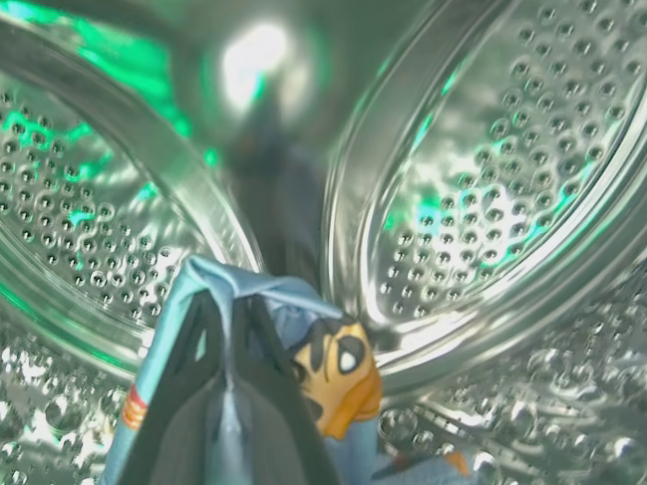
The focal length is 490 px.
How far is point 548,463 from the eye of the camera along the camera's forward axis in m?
0.268

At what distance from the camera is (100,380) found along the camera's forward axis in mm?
288

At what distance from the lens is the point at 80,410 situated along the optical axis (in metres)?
0.277

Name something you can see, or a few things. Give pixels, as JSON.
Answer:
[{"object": "light blue bear-printed garment", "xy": [342, 372]}]

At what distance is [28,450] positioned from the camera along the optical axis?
9.51 inches
